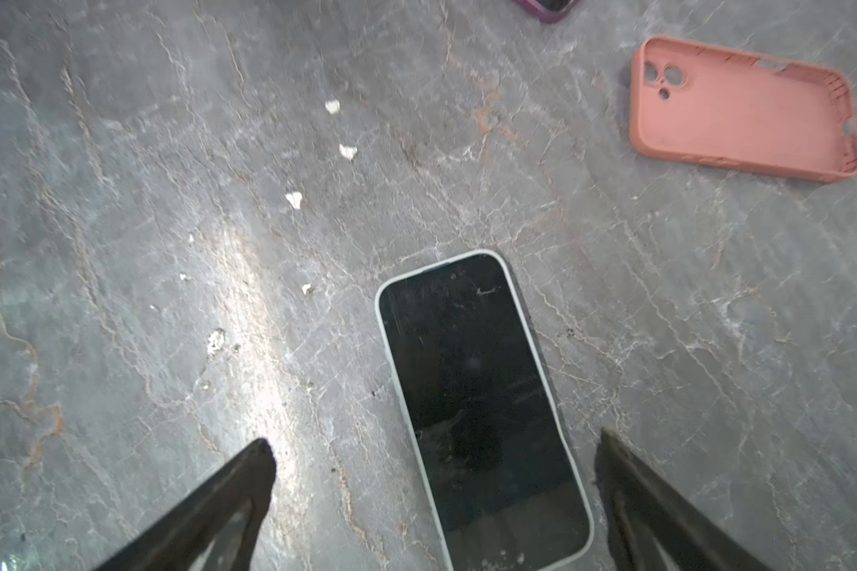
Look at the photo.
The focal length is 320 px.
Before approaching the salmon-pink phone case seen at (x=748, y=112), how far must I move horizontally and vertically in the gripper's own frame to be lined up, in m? right 0.215 m and up 0.081 m
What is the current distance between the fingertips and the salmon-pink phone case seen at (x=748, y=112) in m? 0.288 m
